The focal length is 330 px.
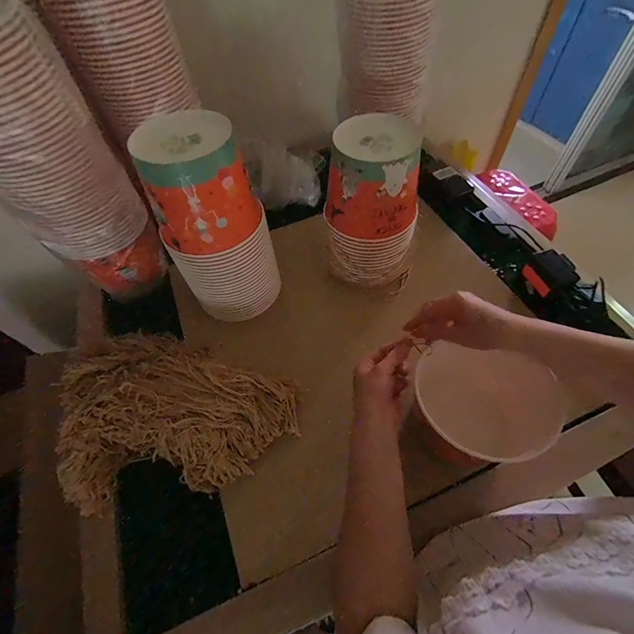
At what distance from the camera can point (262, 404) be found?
499 mm

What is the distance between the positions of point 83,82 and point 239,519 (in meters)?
0.674

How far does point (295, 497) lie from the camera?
464 mm

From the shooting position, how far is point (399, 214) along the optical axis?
1.749 ft

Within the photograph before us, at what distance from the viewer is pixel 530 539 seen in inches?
13.03

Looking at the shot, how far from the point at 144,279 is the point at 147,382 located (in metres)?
0.237

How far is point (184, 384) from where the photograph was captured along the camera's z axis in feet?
1.576

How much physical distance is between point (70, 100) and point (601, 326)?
2.782ft

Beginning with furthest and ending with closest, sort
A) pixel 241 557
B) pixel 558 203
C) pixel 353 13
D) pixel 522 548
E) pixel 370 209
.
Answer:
1. pixel 558 203
2. pixel 353 13
3. pixel 370 209
4. pixel 241 557
5. pixel 522 548

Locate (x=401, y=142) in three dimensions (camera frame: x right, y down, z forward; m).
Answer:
(0.124, -0.257, 0.490)

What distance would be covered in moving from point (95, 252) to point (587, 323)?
2.734ft

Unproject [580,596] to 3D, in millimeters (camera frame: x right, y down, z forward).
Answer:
(189, 201, 239)

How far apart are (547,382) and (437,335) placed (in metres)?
0.138

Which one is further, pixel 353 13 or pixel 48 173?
pixel 353 13

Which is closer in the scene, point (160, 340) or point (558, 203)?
point (160, 340)

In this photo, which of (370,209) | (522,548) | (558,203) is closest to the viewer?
(522,548)

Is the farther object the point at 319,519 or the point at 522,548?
the point at 319,519

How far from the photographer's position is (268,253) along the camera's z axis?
57.6cm

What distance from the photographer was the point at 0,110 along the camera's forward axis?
0.375m

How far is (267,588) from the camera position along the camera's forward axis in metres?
0.402

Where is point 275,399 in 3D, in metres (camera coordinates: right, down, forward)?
(-0.063, 0.125, 0.504)

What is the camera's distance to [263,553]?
0.425 meters

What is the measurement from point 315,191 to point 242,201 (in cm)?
34.7
